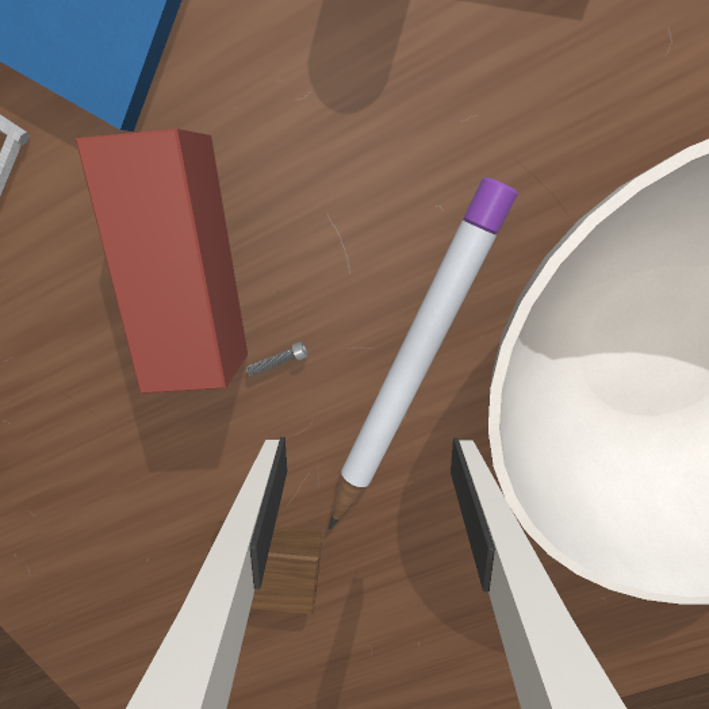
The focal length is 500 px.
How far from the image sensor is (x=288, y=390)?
18.7 cm

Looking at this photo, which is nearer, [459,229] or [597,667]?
[597,667]

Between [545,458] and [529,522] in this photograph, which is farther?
[545,458]

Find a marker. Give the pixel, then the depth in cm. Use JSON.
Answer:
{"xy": [425, 337], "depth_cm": 16.5}

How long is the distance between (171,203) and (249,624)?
0.191 meters

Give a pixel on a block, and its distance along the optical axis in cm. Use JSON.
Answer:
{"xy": [167, 256], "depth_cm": 13.9}

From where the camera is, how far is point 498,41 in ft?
0.475

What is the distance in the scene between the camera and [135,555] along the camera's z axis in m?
0.217

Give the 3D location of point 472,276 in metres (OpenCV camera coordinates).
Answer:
(0.038, -0.025, 0.159)

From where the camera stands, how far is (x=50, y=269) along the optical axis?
0.173 m

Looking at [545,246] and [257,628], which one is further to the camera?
[257,628]

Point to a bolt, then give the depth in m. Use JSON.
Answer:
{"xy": [279, 359], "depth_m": 0.177}

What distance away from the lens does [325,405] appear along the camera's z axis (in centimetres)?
18.9

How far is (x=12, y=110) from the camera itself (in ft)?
0.509

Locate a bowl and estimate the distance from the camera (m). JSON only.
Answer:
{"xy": [628, 387], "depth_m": 0.178}

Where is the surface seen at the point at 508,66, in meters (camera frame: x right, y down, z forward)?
(0.046, -0.085, 0.147)

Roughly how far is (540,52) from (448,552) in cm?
18.6

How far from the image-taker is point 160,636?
23.4 cm

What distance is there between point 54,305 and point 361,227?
113 mm

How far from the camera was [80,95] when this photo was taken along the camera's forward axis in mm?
145

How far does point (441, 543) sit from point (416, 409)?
0.064m
